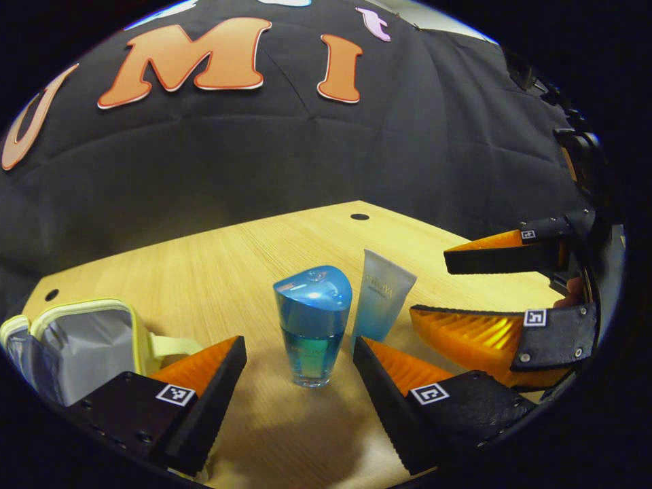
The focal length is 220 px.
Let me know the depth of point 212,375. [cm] approximately 8.7 cm
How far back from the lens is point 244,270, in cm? approximately 38.6 cm
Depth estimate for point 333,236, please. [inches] approximately 21.6 in
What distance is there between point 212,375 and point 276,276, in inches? approximately 11.8 in
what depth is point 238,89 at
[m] approximately 0.370 m
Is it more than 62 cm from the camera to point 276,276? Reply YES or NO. NO
